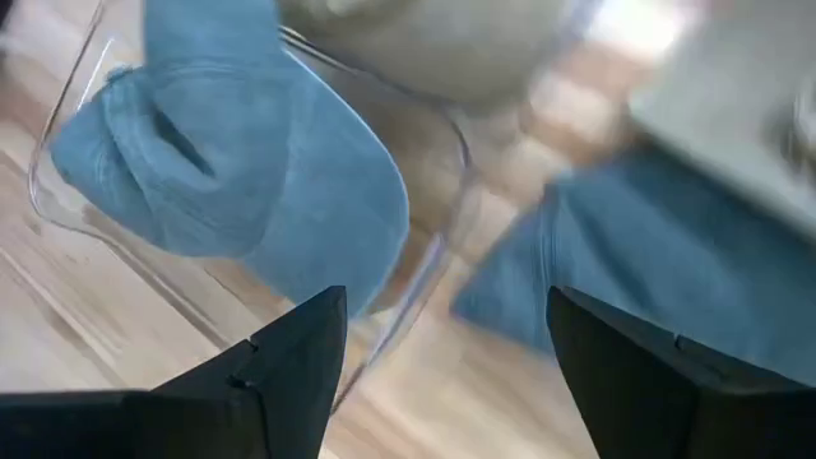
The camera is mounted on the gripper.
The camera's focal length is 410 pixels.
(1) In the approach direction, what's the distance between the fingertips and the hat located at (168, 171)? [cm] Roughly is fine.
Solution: Roughly 12 centimeters ahead of the tips.
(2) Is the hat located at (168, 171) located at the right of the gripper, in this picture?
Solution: No
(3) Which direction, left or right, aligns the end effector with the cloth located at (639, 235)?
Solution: Right, that's it.
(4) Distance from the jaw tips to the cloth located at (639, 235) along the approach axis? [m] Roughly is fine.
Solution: The cloth located at (639, 235): 0.08 meters.
